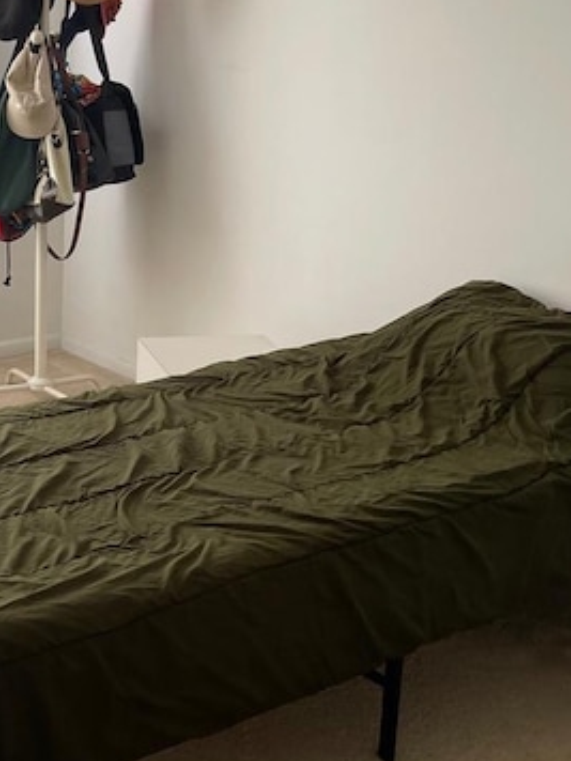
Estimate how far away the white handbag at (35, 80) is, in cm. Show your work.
Opposite edges: (28, 37), (43, 140)
Real span ≈ 32.2 cm
Apparent span = √((43 - 28)² + (140 - 37)²) = 104 px
Focal length ≈ 1400 px
Distance = focal length · real span / apparent span = 1400 · 32.2 / 104 = 433.5 cm
